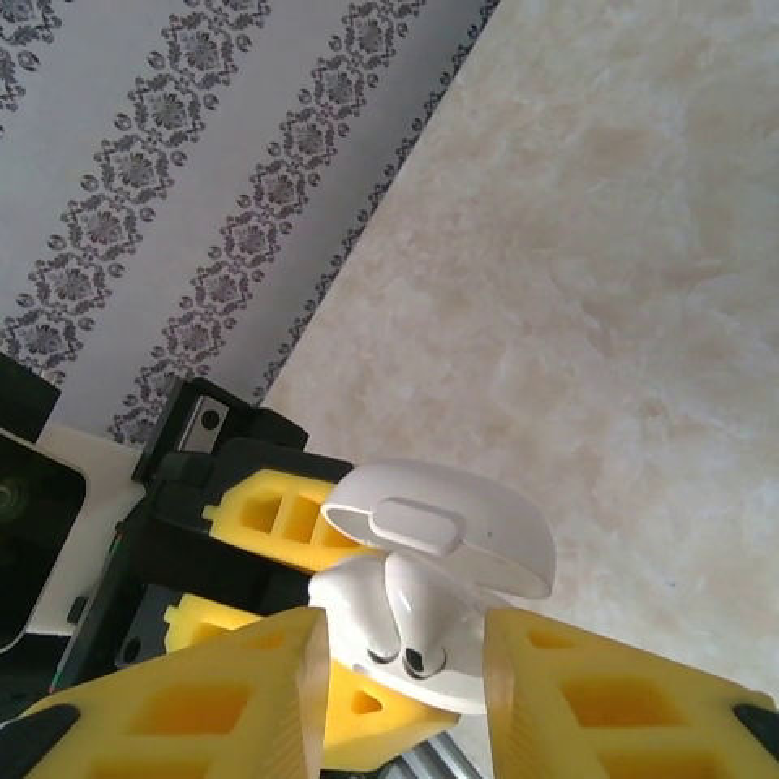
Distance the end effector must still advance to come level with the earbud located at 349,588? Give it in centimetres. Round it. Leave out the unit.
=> 2
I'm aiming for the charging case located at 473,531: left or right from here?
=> right
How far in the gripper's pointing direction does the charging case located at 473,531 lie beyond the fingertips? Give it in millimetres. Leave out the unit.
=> 17
